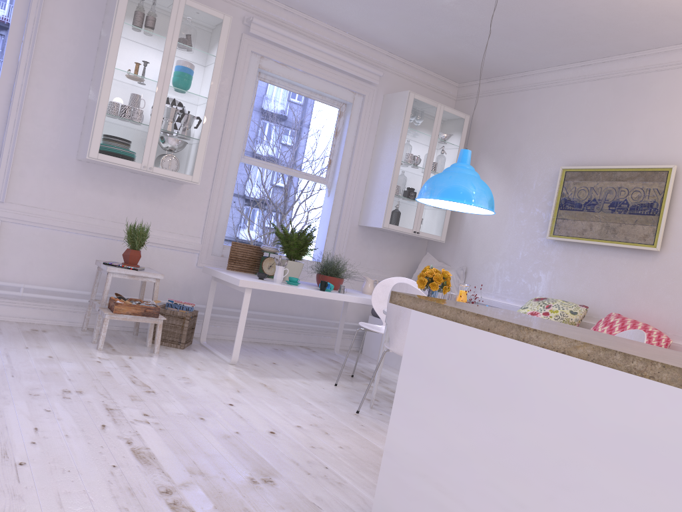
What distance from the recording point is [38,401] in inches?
107

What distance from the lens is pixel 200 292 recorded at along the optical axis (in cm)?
504

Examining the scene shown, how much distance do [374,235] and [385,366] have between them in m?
1.35

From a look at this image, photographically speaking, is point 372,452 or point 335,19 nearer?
point 372,452

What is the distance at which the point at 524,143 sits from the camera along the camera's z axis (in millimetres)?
5504

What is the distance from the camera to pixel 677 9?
12.7 feet

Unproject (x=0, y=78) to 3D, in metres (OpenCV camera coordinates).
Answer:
(-2.37, -1.24, 4.11)

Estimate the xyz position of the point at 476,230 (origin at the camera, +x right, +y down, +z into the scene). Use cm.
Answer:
(134, -25, 582)

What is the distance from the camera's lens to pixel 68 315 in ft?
14.7

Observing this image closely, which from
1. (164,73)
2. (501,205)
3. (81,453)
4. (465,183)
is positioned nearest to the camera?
(81,453)

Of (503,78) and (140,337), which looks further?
(503,78)

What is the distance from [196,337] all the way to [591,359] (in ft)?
13.0

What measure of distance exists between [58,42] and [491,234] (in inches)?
157

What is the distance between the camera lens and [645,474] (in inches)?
52.9

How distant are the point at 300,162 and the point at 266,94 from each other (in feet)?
2.27

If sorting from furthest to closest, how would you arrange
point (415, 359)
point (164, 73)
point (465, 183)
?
point (164, 73)
point (465, 183)
point (415, 359)

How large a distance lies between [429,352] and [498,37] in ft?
12.3

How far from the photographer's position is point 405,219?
566 centimetres

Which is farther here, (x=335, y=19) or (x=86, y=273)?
(x=335, y=19)

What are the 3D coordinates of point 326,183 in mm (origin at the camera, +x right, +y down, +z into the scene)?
(-146, -710, 5748)

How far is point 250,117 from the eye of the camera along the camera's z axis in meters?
5.25

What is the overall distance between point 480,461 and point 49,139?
12.7 feet

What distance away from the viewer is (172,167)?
4391 millimetres
